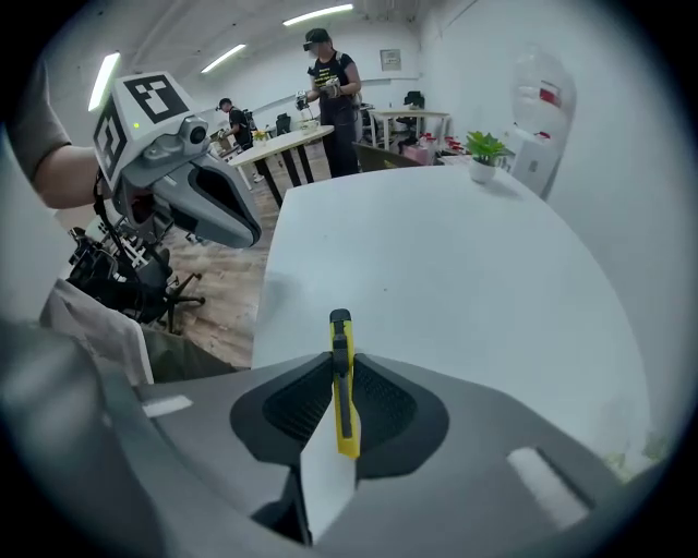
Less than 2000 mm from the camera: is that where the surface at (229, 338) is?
yes
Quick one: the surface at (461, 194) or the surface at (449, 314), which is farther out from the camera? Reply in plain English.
Of the surface at (449, 314) and the surface at (461, 194), the camera is farther from the surface at (461, 194).
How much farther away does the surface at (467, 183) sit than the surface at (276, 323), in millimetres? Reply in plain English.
How much farther the surface at (467, 183) is than the surface at (276, 323) from the camera: 114 mm.
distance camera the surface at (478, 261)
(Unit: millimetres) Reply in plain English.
From the viewpoint of this photo, the surface at (478, 261) is 175 mm away.
